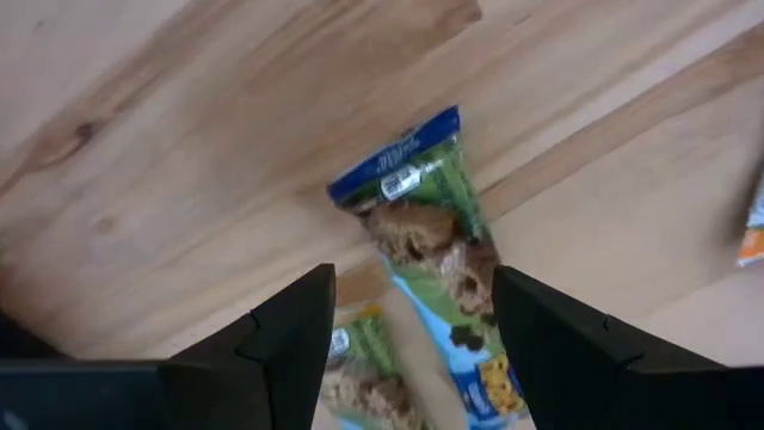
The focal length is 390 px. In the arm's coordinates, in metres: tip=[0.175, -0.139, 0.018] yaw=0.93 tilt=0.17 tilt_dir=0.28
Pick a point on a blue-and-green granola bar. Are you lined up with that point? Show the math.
Blue-and-green granola bar: pixel (436, 269)
Spot straight below the gripper: (410, 258)
Offset right in the image: about 0.008 m
Offset up in the image: about -0.004 m
Image right, in the arm's axes = (cos(yaw), sin(yaw)) = (cos(0.93), sin(0.93)) = (0.598, 0.802)
Image up, in the arm's axes = (-sin(yaw), cos(yaw)) = (-0.802, 0.598)
Move = offset right * image right + offset up * image up = 0.008 * (0.598, 0.802) + (-0.004) * (-0.802, 0.598) = (0.008, 0.004) m
New position = tip + move = (0.175, -0.139) + (0.008, 0.004) = (0.183, -0.135) m
Length of the move = sqrt(0.008^2 + 0.004^2) = 0.009 m
Lined up (within 0.02 m)? 0.009 < 0.02, so yes
